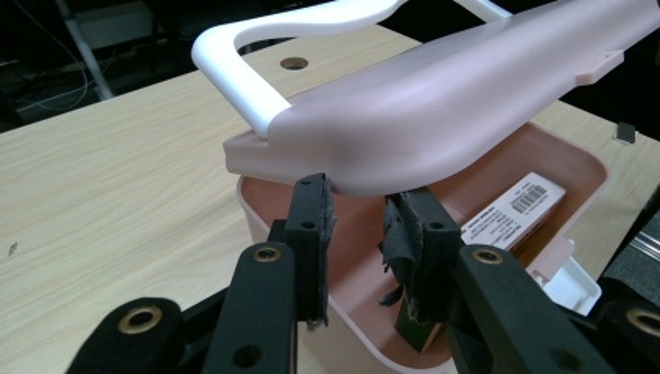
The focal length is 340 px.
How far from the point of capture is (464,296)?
0.07 m

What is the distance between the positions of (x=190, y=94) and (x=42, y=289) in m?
0.32

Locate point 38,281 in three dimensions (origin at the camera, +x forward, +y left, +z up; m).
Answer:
(0.297, 0.259, -0.083)

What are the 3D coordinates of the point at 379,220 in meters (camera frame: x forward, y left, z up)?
(0.323, -0.047, -0.032)

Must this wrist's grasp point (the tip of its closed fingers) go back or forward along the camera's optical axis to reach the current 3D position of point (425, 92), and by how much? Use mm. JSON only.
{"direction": "back", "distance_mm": 21}

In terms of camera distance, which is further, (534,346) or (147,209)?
(147,209)

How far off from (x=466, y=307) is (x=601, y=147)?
0.51m

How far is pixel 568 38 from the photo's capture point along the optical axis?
0.14 metres

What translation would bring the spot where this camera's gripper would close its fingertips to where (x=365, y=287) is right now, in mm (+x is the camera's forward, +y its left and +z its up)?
(185, -22, -81)

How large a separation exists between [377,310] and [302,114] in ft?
0.71

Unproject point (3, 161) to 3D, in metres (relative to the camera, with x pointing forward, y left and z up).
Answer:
(0.403, 0.391, 0.031)

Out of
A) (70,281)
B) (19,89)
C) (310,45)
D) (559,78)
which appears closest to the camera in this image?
(559,78)

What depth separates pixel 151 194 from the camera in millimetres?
372

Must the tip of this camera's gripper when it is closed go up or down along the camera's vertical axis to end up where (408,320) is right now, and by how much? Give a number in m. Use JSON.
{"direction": "down", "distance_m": 0.092}

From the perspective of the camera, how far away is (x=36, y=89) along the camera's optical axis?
1650mm

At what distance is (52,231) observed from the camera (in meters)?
0.34

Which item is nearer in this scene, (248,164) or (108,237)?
(248,164)

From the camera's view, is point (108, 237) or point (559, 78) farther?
point (108, 237)

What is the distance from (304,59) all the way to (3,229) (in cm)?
47.3

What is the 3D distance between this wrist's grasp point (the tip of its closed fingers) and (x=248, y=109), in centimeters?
8.2

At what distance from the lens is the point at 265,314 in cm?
5.4

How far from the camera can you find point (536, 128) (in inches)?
10.17

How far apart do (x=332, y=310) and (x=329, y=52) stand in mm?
565

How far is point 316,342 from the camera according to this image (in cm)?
23.2

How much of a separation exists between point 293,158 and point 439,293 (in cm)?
7.6

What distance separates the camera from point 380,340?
267mm

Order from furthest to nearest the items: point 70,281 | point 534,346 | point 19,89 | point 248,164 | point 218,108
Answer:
point 19,89 > point 218,108 > point 70,281 > point 248,164 > point 534,346
